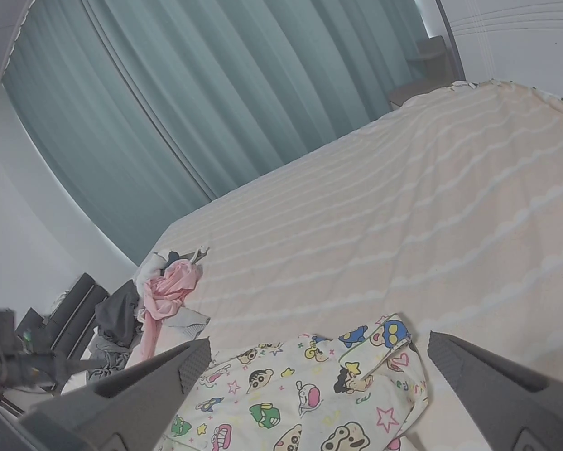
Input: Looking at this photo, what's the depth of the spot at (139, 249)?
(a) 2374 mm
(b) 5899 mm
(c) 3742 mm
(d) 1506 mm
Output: a
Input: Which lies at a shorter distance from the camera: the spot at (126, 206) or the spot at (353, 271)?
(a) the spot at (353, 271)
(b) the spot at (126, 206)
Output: a
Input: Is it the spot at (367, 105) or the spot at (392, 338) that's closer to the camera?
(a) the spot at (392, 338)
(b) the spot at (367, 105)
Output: a
